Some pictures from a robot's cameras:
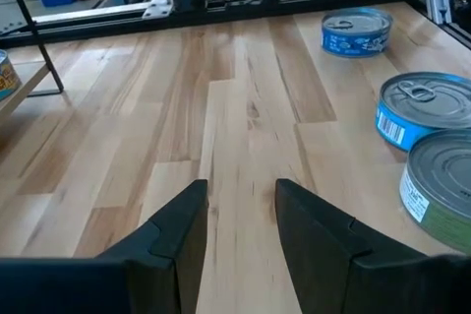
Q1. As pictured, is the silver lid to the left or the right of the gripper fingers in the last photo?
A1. Right

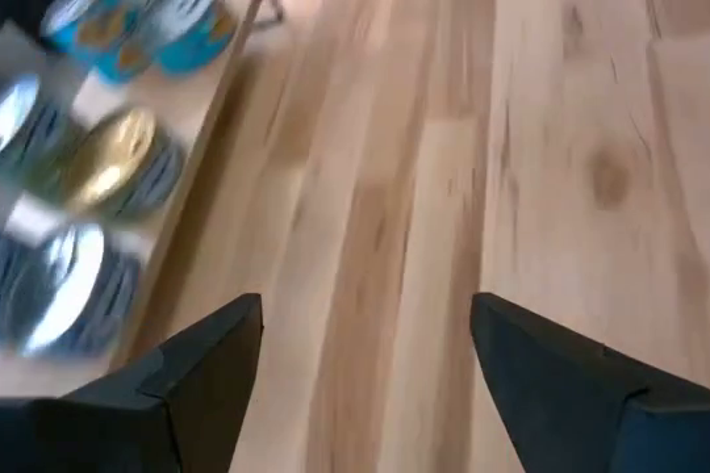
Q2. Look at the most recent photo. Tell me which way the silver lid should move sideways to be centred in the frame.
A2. Right

